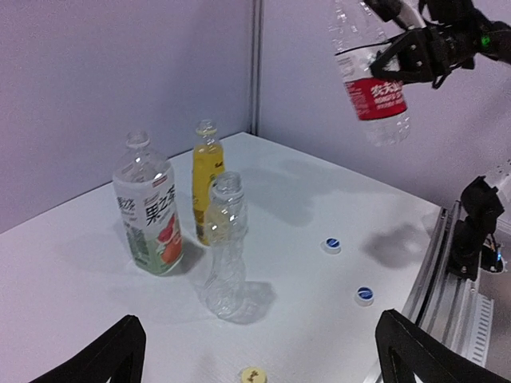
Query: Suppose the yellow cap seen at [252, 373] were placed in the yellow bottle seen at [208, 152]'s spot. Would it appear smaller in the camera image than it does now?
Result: Yes
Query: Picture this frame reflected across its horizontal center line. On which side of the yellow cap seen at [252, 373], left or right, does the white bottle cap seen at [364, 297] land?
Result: Right
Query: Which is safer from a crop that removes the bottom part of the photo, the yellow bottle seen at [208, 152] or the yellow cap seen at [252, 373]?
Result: The yellow bottle
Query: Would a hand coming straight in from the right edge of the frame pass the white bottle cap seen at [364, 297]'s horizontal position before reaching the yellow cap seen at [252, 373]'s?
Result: Yes
